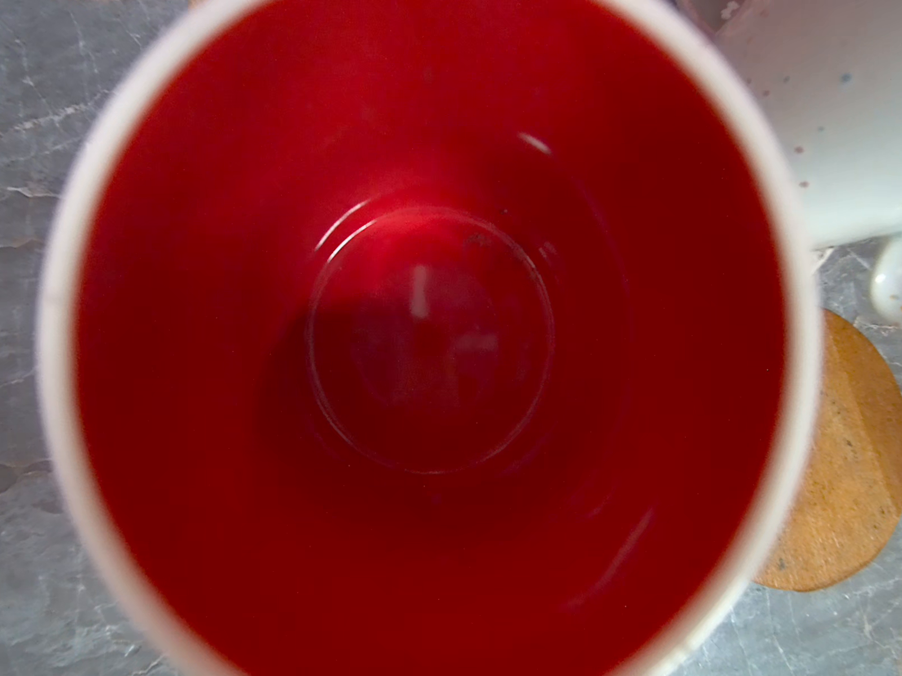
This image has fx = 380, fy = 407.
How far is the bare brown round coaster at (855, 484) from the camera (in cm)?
14.8
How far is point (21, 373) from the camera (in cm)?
14.5
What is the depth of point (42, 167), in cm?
15.1
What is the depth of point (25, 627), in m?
0.139
